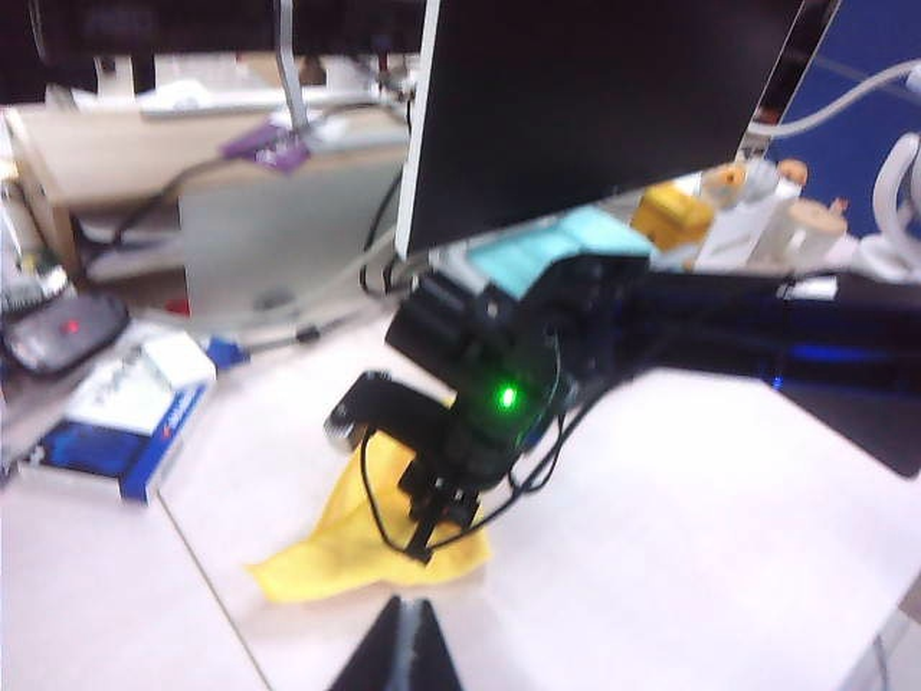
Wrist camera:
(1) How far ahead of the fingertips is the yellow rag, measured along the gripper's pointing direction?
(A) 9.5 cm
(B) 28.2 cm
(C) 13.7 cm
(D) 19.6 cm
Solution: B
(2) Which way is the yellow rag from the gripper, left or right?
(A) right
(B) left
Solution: B
